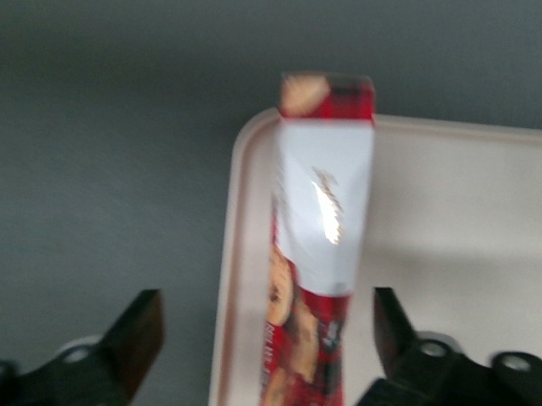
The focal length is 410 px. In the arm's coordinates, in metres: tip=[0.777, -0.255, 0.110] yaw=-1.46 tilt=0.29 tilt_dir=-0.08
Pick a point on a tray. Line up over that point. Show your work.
Tray: at (495, 226)
Spot straight below the gripper: (265, 282)
Offset right in the picture ~ 0.154 m
Offset up in the picture ~ 0.021 m
Picture right, in the arm's axes = (cos(yaw), sin(yaw)) = (cos(-1.46), sin(-1.46)) = (0.111, -0.994)
Picture up, in the arm's axes = (-sin(yaw), cos(yaw)) = (0.994, 0.111)
Move = offset right * picture right + offset up * picture up = 0.154 * (0.111, -0.994) + 0.021 * (0.994, 0.111) = (0.038, -0.151) m
New position = tip + move = (0.777, -0.255) + (0.038, -0.151) = (0.815, -0.406) m
Distance to move = sqrt(0.038**2 + (-0.151)**2) = 0.156 m
Lined up before the move (within 0.02 m)? 0.156 >= 0.02, so no
